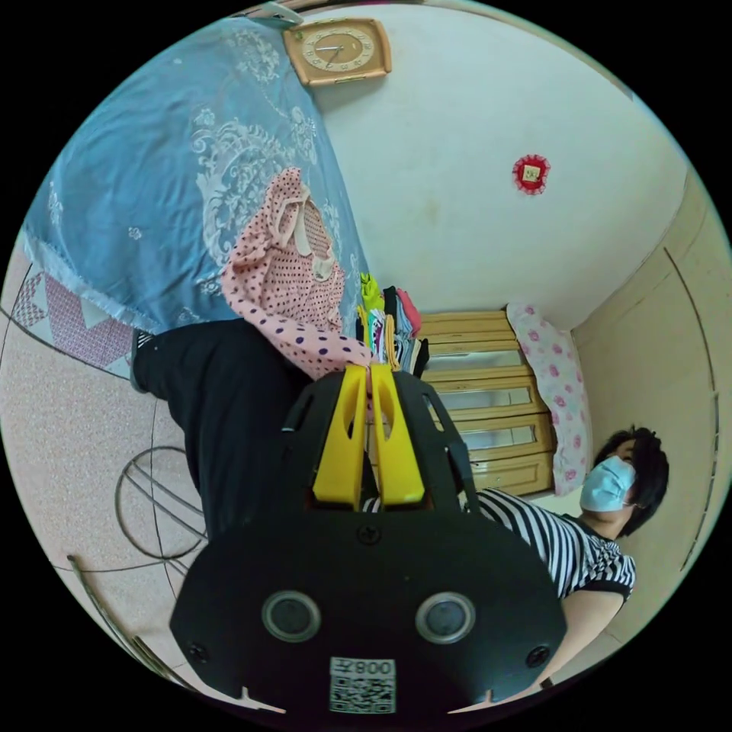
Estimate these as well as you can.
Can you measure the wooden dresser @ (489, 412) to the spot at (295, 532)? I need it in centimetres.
approximately 198.2 cm
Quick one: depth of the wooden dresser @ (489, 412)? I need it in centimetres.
approximately 168.7 cm
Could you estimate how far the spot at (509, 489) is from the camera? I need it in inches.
approximately 56.1 in
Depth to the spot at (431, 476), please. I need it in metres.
approximately 0.066 m
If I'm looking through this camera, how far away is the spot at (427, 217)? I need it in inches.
approximately 42.6 in
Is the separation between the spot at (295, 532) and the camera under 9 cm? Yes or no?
yes
